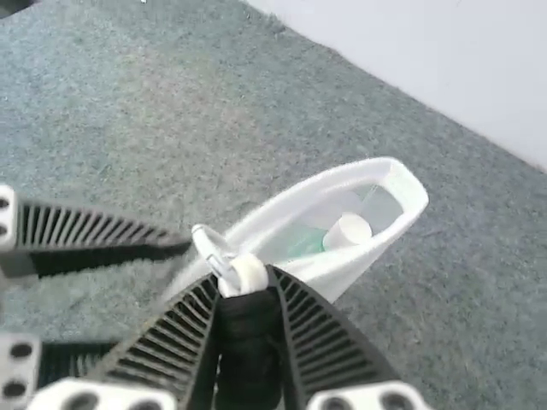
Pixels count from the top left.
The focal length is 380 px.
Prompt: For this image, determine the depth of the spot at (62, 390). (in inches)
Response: 2.8 in

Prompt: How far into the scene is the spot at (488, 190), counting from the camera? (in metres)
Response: 0.503 m

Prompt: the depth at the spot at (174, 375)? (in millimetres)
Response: 88 mm

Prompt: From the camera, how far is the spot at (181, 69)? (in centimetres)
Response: 59.8 cm

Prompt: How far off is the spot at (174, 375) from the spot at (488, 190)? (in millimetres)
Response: 512 mm

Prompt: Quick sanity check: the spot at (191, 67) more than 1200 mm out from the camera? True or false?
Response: False

